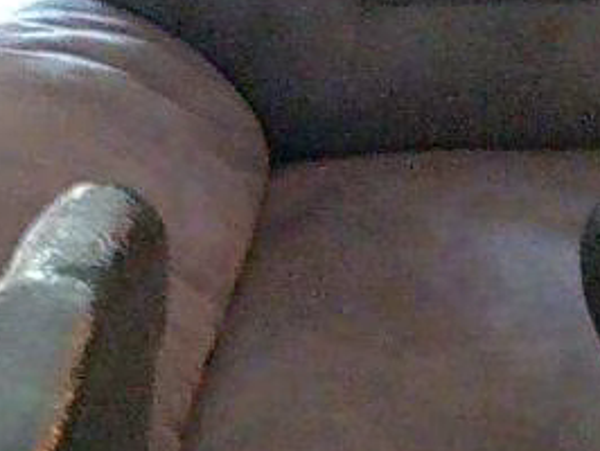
- pixel <71, 228> depth value: 83 mm
- foreground pick, pixel <219, 163> vs pixel <334, 359>: pixel <334, 359>
- deeper of pixel <515, 233> and pixel <10, 179>: pixel <515, 233>
- pixel <210, 298> distance from lens: 527 mm
- pixel <154, 73> z-depth: 665 mm
- pixel <219, 163> / pixel <334, 359> distance: 196 mm
